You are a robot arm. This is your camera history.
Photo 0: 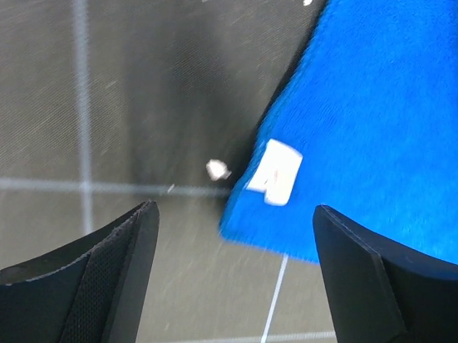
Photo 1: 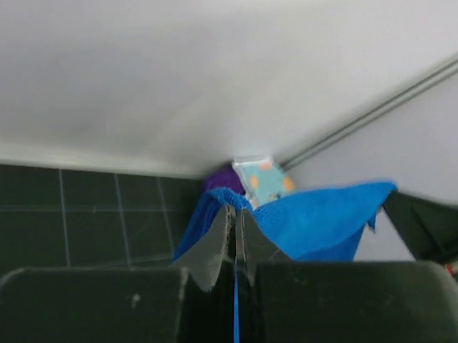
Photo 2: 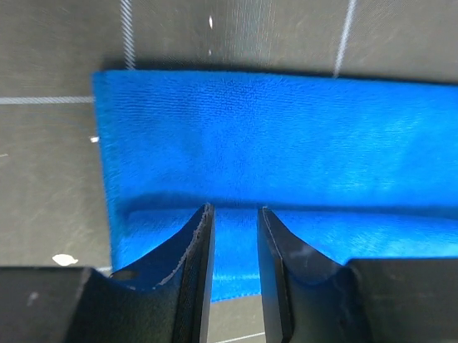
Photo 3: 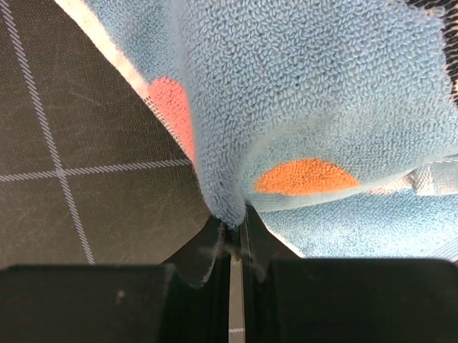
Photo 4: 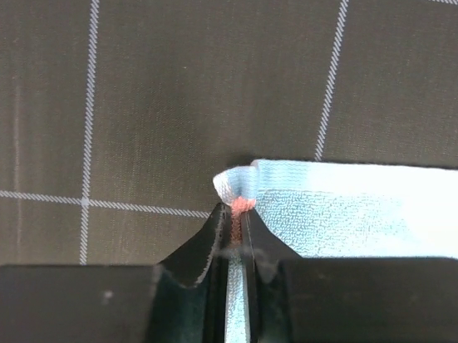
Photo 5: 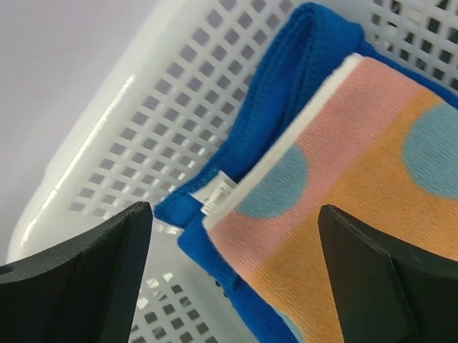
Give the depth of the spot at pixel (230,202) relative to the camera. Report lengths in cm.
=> 17.5cm
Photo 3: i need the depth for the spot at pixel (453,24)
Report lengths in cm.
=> 11.0cm
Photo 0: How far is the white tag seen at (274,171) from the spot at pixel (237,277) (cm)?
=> 6.9cm
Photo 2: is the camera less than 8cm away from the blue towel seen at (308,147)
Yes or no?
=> no
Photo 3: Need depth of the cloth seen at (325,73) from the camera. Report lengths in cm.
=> 11.6cm
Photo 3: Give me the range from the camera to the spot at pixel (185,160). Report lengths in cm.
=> 14.3cm
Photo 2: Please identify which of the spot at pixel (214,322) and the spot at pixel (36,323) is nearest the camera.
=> the spot at pixel (36,323)
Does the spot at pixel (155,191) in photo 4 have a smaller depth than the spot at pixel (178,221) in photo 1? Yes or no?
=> yes
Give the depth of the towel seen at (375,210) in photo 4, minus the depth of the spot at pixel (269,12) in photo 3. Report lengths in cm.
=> 3.9cm
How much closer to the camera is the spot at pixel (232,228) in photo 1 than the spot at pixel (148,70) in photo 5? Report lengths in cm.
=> 5.0cm
